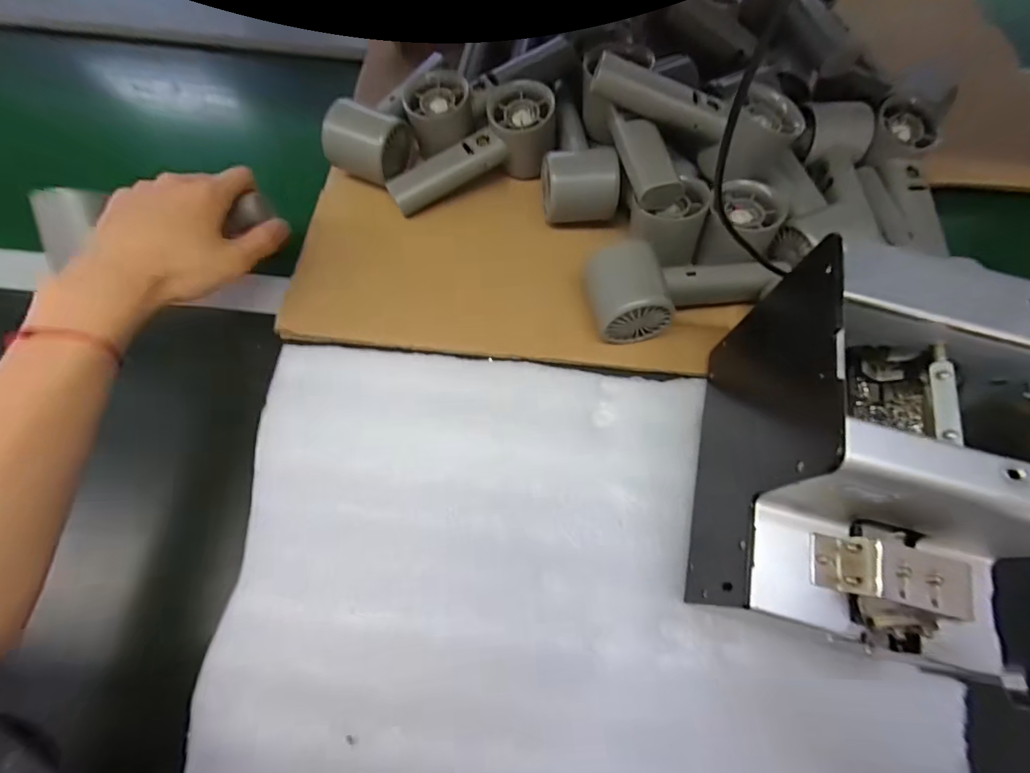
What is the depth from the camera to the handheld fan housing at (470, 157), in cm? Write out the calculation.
Edges: (404, 216), (549, 87)
Physical size parallel to the image plane ≈ 17.0 cm
Size in the image = sqrt((549 - 404)^2 + (216 - 87)^2) = 194 px
Focal length ≈ 470 px
Distance from the camera = focal length * physical size / size in the image = 470 * 17.0 / 194 = 41.2 cm
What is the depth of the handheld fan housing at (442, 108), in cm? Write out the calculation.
Edges: (425, 73), (453, 145)
Physical size parallel to the image plane ≈ 6.7 cm
Size in the image = sqrt((453 - 425)^2 + (145 - 73)^2) = 77 px
Distance from the camera = focal length * physical size / size in the image = 470 * 6.7 / 77 = 40.9 cm
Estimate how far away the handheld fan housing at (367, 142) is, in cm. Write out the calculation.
Edges: (321, 128), (410, 161)
Physical size parallel to the image plane ≈ 8.2 cm
Size in the image = sqrt((410 - 321)^2 + (161 - 128)^2) = 95 px
Distance from the camera = focal length * physical size / size in the image = 470 * 8.2 / 95 = 40.6 cm
